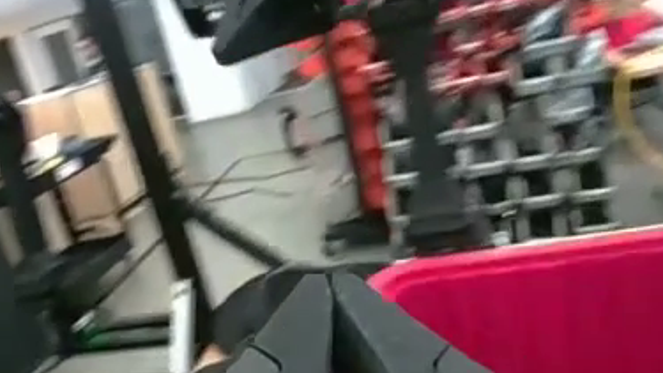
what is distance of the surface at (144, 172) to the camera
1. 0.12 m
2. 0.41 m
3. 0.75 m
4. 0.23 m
3.
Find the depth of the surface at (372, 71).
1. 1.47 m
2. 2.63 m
2.
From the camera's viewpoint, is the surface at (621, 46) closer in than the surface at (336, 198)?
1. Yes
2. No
1.
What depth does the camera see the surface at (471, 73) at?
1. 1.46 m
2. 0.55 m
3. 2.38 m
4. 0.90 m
3.
